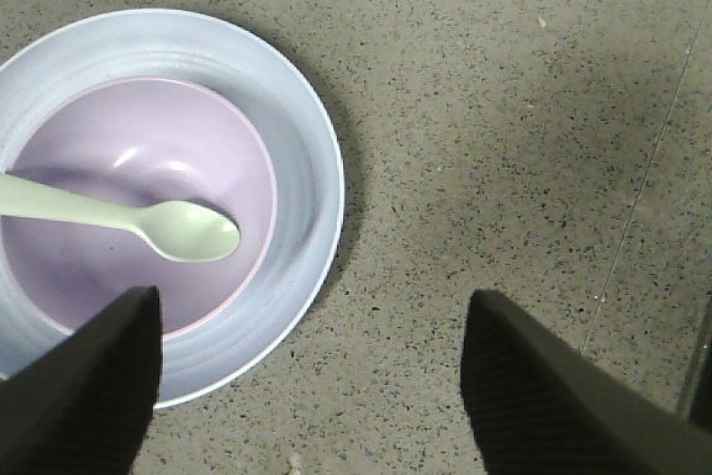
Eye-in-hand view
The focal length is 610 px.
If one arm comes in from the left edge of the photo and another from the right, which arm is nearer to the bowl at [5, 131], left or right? Left
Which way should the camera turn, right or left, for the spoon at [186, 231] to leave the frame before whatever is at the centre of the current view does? Right
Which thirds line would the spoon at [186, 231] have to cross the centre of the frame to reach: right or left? Right
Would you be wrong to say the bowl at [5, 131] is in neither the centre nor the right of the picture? No
